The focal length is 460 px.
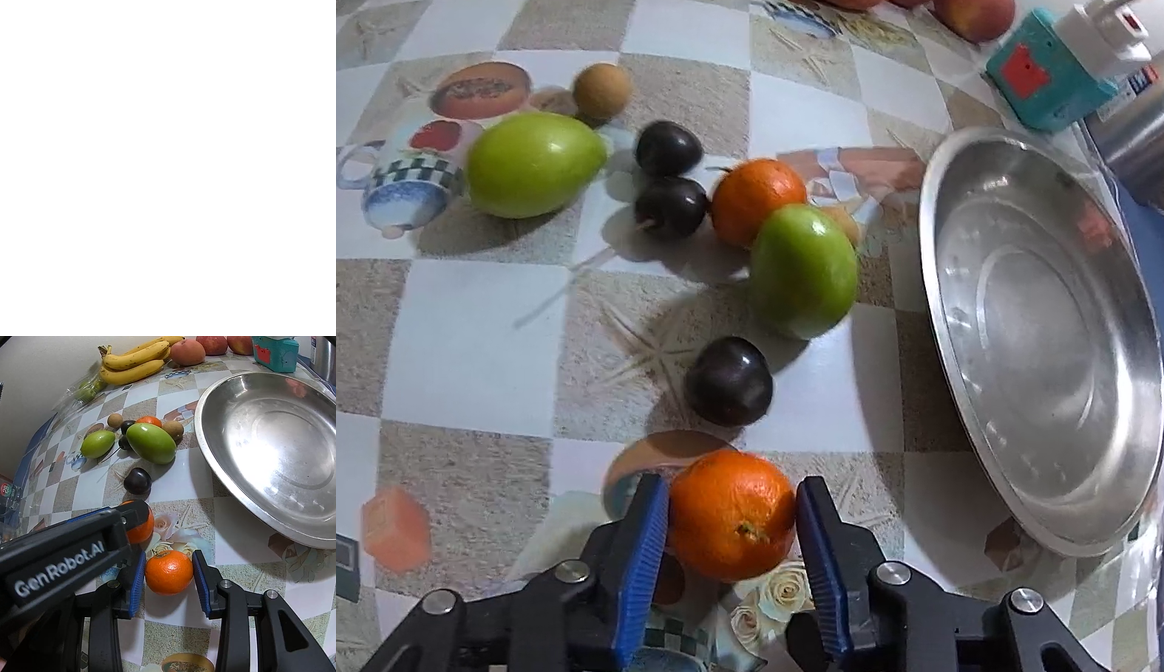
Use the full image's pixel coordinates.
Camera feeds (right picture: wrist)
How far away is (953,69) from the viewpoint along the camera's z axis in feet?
0.915

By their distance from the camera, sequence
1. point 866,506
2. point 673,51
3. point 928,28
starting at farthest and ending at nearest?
1. point 928,28
2. point 673,51
3. point 866,506

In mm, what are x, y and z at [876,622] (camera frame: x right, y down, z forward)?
(24, 51, 68)

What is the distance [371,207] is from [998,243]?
1.026 feet

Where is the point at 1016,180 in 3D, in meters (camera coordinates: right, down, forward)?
(0.164, -0.098, 0.234)

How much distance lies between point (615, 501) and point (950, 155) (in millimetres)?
204

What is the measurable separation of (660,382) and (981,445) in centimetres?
11.7

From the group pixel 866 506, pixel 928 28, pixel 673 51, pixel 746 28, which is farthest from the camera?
pixel 928 28

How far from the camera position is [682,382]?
0.155 metres

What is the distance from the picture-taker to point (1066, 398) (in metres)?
0.214

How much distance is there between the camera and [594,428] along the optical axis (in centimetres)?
14.1

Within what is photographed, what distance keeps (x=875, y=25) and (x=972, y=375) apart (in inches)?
10.05

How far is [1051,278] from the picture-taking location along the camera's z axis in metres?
0.238

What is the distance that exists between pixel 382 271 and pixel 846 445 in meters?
0.194

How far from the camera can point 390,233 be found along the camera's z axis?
137 mm

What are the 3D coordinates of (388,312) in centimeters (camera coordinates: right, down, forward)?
(-13.2, -1.1, 12.9)

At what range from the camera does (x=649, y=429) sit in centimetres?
14.7

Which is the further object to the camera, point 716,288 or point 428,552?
point 716,288

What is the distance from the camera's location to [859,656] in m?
0.062

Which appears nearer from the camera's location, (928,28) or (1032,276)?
(1032,276)

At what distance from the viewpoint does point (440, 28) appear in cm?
16.7

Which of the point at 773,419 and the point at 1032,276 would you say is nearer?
the point at 773,419

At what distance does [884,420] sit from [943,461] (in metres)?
0.036
